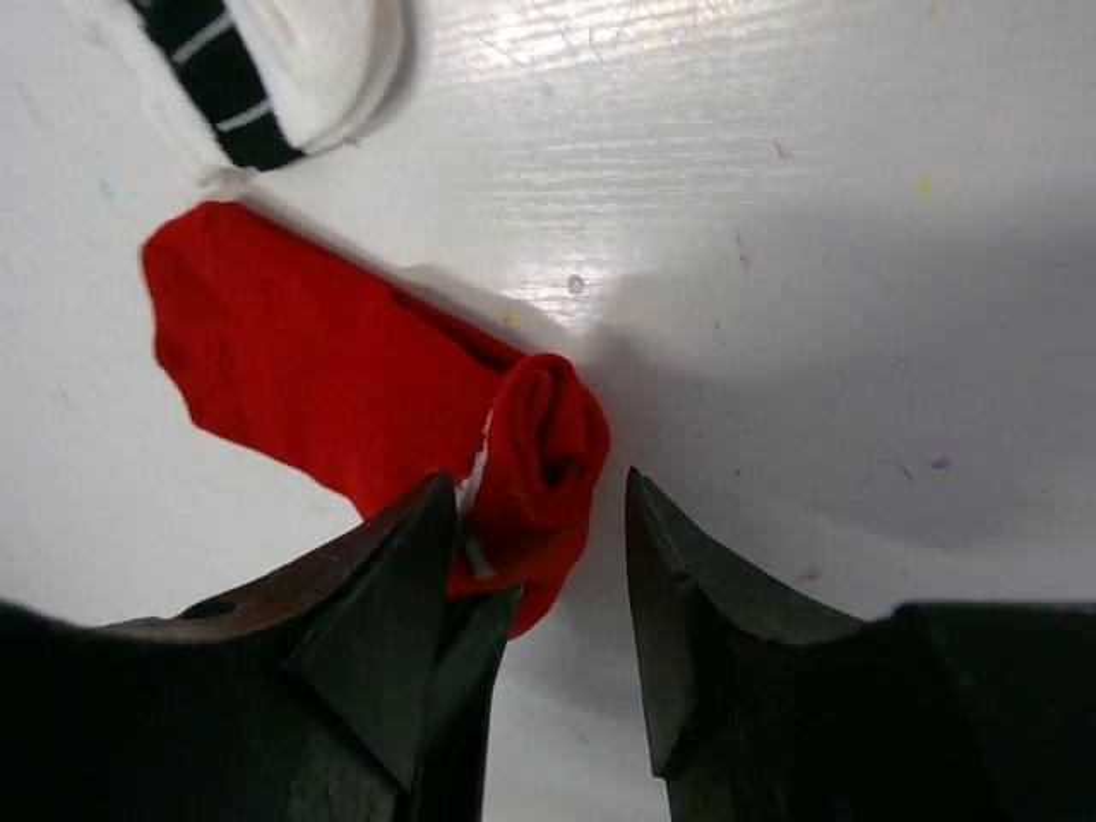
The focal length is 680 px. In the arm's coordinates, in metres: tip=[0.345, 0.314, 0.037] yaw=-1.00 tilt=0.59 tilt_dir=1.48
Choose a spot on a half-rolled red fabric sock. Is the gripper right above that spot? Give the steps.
Half-rolled red fabric sock: pixel (327, 386)
Going straight down, the gripper lands at: (537, 491)
Gap right in the image ~ -0.075 m
Gap up in the image ~ 0.002 m
Image right, in the arm's axes = (cos(yaw), sin(yaw)) = (cos(-1.00), sin(-1.00)) = (0.540, -0.841)
Image up, in the arm's axes = (-sin(yaw), cos(yaw)) = (0.841, 0.540)
Move = gap right * image right + gap up * image up = -0.075 * (0.540, -0.841) + 0.002 * (0.841, 0.540) = (-0.039, 0.064) m
Goal = tip + move = (0.345, 0.314) + (-0.039, 0.064) = (0.306, 0.378) m
Length of the move = sqrt((-0.039)**2 + 0.064**2) = 0.075 m
Lined up (within 0.02 m)? 0.075 >= 0.02, so no
